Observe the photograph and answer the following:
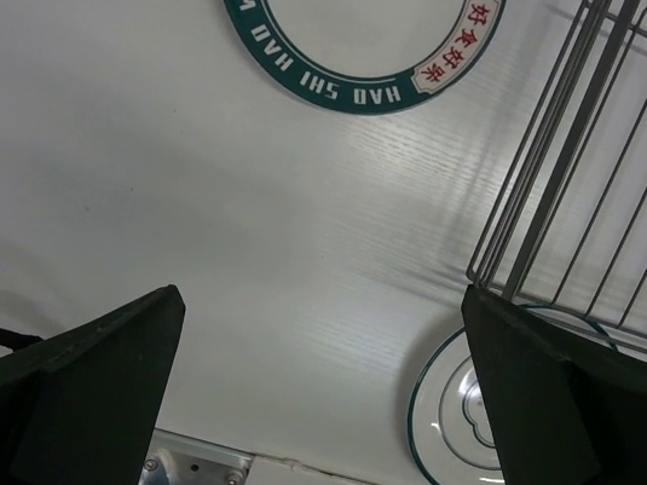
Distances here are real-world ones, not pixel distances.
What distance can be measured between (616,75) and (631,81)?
0.050ft

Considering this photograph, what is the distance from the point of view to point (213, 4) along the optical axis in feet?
0.959

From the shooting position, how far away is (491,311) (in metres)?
0.119

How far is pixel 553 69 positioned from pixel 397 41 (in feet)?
0.366

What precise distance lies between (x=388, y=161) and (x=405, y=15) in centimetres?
9.4

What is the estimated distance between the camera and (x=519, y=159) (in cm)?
33.0

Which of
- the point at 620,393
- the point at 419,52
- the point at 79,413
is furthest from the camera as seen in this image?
the point at 419,52

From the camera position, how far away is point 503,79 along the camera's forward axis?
315 millimetres

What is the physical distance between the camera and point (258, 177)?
0.320 metres

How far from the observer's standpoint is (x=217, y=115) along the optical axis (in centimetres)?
30.8

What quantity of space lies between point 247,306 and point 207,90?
0.149m

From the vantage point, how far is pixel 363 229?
1.096 ft

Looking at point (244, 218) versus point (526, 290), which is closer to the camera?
point (244, 218)

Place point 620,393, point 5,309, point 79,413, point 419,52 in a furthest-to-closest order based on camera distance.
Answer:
point 5,309, point 419,52, point 79,413, point 620,393

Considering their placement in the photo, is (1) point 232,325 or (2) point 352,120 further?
(1) point 232,325

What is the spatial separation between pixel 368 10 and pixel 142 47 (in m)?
0.143

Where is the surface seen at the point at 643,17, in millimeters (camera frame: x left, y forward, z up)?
(-220, 311, 154)

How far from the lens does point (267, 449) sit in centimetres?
37.0

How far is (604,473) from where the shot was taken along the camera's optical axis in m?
0.069

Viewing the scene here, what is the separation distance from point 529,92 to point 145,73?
10.02 inches

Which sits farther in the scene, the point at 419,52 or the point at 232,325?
the point at 232,325

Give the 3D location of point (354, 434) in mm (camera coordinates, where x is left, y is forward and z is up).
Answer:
(-25, 372, -151)

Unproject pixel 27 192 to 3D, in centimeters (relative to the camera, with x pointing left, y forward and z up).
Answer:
(19.1, 31.1, 3.2)
